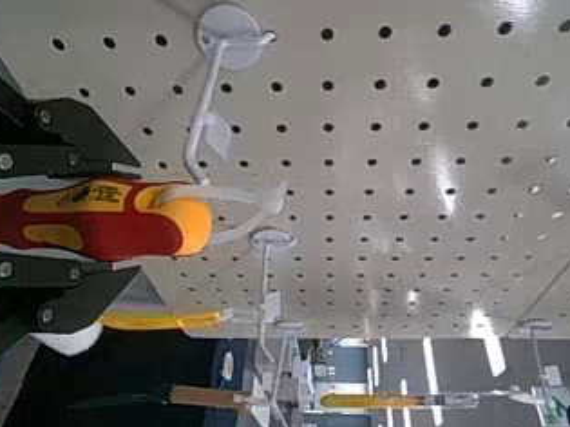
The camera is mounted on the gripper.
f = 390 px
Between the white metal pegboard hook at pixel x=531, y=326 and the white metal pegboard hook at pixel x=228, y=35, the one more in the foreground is the white metal pegboard hook at pixel x=228, y=35.
